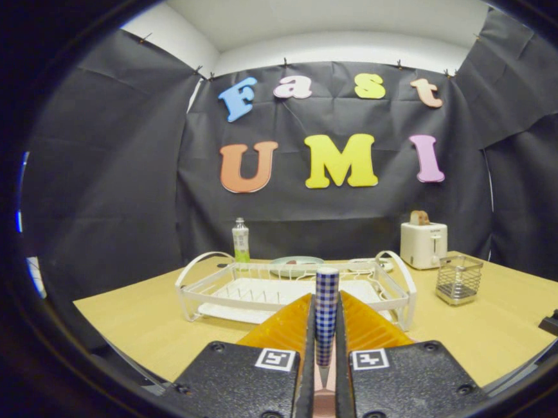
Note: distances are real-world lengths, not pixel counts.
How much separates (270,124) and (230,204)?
537 millimetres

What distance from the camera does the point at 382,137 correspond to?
3.030 feet

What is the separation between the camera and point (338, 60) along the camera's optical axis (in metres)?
1.028

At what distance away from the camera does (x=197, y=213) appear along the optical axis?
1.069 m

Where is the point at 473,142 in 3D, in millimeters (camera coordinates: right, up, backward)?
(1098, 477, -744)

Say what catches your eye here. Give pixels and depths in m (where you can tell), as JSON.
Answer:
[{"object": "dish rack", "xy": [296, 291], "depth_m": 0.480}, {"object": "plate", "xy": [296, 265], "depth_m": 0.541}, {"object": "wooden table", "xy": [155, 323]}, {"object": "spoon", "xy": [326, 313], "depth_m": 0.104}]

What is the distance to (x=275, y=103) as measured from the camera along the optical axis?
106.6 centimetres

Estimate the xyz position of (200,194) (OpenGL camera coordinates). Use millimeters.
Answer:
(-429, 86, -1058)

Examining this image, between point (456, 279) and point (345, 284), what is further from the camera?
point (345, 284)

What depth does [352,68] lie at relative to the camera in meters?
0.992

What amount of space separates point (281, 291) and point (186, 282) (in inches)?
12.41

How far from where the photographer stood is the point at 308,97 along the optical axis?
40.48 inches

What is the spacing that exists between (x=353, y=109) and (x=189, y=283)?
1191mm

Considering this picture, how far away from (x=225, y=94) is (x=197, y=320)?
4.476 ft

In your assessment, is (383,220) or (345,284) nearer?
(345,284)

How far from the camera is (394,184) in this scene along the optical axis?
0.883 m

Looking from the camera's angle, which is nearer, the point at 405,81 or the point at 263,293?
the point at 263,293

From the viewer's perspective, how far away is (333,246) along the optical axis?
36.25 inches
